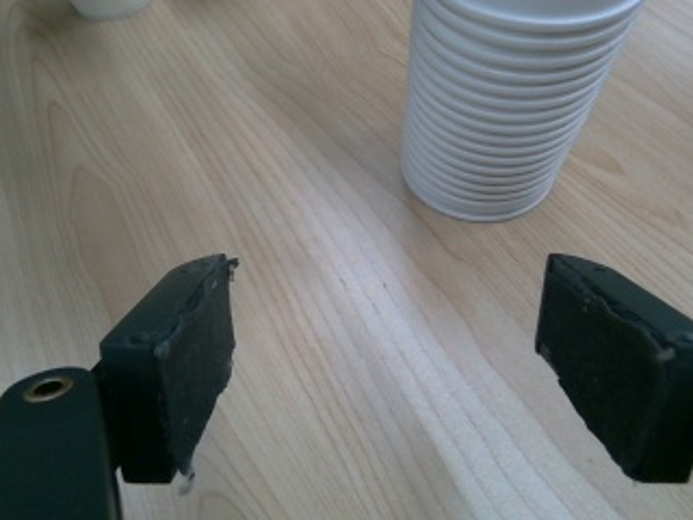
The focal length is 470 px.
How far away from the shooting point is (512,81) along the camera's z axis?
147mm

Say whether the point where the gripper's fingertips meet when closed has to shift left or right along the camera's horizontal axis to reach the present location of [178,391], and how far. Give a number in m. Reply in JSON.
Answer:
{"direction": "left", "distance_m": 0.035}

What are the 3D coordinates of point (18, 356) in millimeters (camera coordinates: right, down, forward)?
(-132, 39, 187)

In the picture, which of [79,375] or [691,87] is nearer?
[79,375]

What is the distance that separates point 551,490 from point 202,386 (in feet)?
0.427

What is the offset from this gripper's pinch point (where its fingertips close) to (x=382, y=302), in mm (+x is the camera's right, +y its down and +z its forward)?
(6, 9, 80)

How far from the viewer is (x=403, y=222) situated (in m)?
0.212

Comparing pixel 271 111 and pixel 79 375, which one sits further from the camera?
pixel 271 111

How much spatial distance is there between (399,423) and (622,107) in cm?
20.1

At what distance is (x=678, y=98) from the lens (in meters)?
0.246

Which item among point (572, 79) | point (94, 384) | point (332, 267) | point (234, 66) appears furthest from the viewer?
point (234, 66)

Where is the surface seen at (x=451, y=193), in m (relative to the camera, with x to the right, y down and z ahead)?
(0.044, -0.028, 0.199)

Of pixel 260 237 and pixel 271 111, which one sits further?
pixel 271 111

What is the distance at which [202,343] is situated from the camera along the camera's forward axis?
0.267 feet

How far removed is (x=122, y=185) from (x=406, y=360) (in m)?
0.161

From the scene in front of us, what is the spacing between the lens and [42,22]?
30.4cm

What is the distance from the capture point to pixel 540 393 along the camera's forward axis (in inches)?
6.71

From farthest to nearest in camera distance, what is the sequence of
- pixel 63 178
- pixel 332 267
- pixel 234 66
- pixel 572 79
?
pixel 234 66 > pixel 63 178 > pixel 332 267 > pixel 572 79

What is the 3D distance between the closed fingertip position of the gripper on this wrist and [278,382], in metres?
0.083

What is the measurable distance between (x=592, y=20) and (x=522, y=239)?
0.094 metres

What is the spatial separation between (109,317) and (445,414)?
0.140m

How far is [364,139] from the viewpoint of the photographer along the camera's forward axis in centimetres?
23.9

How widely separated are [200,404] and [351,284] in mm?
120

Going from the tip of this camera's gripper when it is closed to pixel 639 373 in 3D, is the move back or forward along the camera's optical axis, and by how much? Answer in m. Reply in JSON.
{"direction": "back", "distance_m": 0.041}

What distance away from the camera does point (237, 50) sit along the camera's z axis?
11.04 inches

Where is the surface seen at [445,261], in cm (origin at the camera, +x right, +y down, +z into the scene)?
(4.2, 0.0, 20.0)

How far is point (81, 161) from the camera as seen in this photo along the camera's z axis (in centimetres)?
24.0
